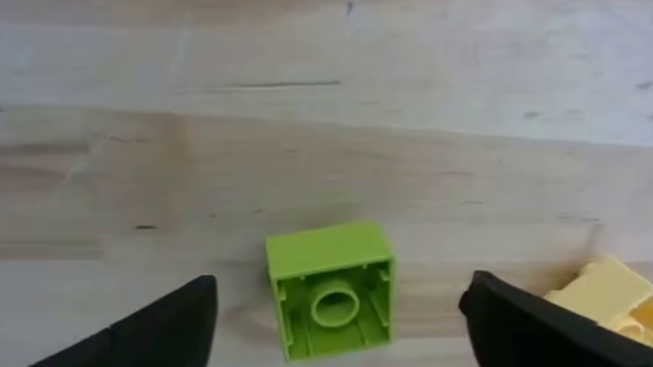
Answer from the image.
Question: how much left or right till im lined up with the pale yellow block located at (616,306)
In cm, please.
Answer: right 8.9 cm

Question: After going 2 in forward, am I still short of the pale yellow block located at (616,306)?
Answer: nope

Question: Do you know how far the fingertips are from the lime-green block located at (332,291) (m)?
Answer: about 0.003 m

